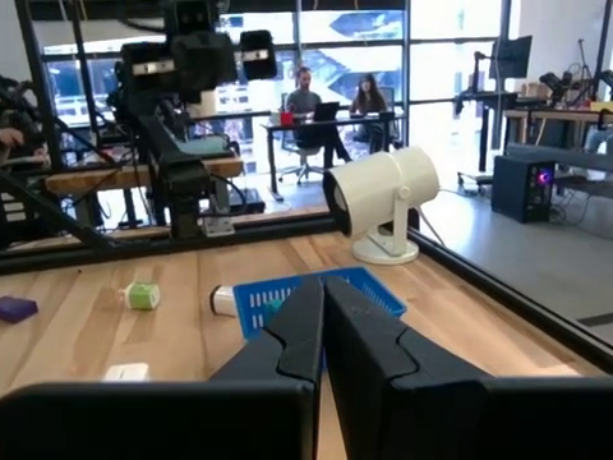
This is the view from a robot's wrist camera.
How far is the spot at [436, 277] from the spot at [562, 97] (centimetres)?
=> Roughly 358.8 centimetres.
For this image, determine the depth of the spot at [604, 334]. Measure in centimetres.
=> Roughly 183.5 centimetres.
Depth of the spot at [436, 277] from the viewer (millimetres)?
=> Roughly 588 millimetres.
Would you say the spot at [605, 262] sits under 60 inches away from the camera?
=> No.
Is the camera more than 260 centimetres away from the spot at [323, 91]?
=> Yes.
